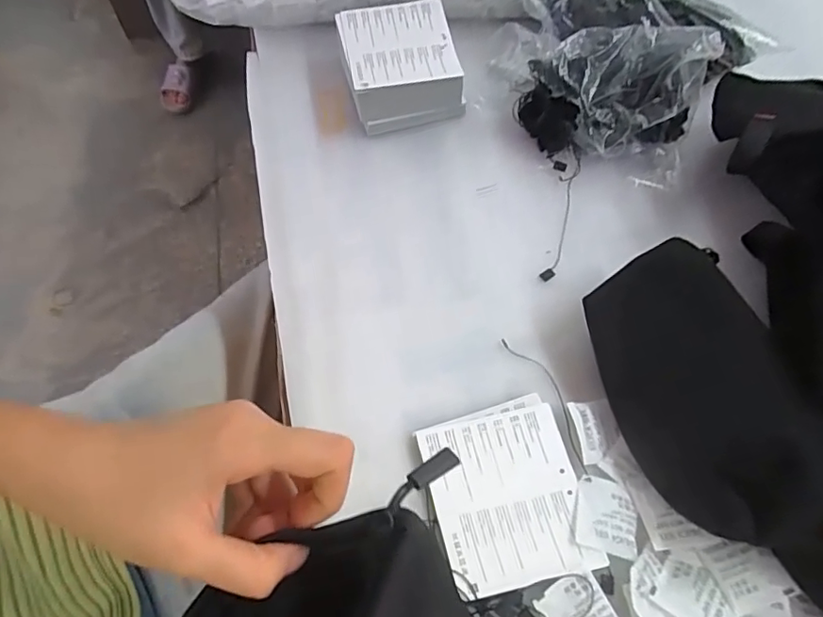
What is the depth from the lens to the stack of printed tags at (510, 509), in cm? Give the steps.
Edge pixels: (476, 412), (532, 585)
True span parallel to the image plane ~ 11.2 cm
Apparent span = sqrt((532 - 476)**2 + (585 - 412)**2) = 182 px
Focal length ~ 540 px
Depth = focal length * true span / apparent span = 540 * 11.2 / 182 = 33.2 cm
